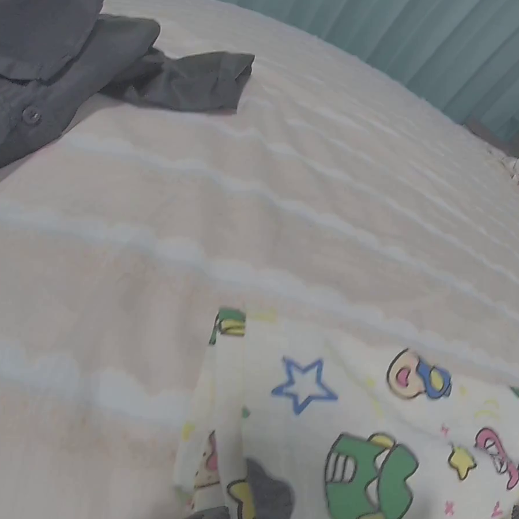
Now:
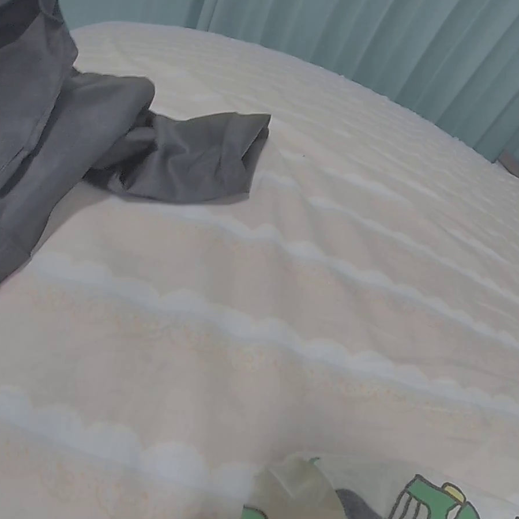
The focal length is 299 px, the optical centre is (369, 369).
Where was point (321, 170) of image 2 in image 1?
[295, 102]
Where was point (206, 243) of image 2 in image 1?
[205, 135]
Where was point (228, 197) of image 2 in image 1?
[220, 110]
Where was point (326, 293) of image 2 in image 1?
[299, 176]
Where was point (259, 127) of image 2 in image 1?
[245, 63]
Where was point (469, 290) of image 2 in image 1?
[419, 200]
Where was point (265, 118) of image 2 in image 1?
[250, 58]
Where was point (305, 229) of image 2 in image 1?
[282, 137]
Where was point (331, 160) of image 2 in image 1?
[304, 96]
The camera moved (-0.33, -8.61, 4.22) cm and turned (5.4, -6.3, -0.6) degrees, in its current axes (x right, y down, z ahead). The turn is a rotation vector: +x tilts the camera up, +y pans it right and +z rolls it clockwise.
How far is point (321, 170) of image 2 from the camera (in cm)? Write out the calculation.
In image 1: (295, 102)
Lens distortion: too large to triangulate
Estimated depth: about 27.3 cm
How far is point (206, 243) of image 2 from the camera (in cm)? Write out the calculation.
In image 1: (205, 135)
Lens distortion: too large to triangulate
Estimated depth: about 16.4 cm
